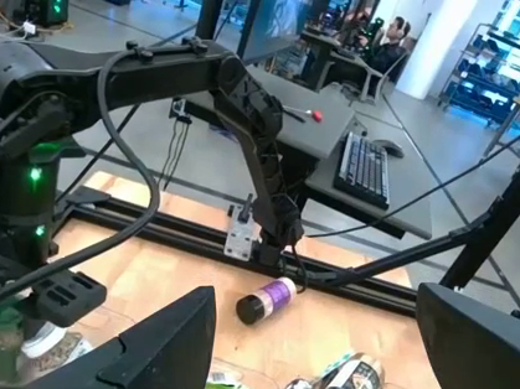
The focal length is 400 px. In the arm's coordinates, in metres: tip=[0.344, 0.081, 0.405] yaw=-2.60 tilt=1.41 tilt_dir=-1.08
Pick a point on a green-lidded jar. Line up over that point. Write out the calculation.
Green-lidded jar: at (0, 345)
Spot straight below the gripper: below the picture
Error right in the picture: about -0.204 m
Error up in the picture: about 0.202 m
Picture right, in the arm's axes = (cos(yaw), sin(yaw)) = (cos(-2.60), sin(-2.60)) = (-0.857, -0.516)
Picture up, in the arm's axes = (-sin(yaw), cos(yaw)) = (0.516, -0.857)
Move = error right * picture right + error up * picture up = -0.204 * (-0.857, -0.516) + 0.202 * (0.516, -0.857) = (0.279, -0.068) m
Goal = tip + move = (0.344, 0.081) + (0.279, -0.068) = (0.623, 0.013) m
Length of the move = sqrt(0.279^2 + (-0.068)^2) = 0.287 m
Lined up already (within 0.02 m)? 0.287 >= 0.02, so no
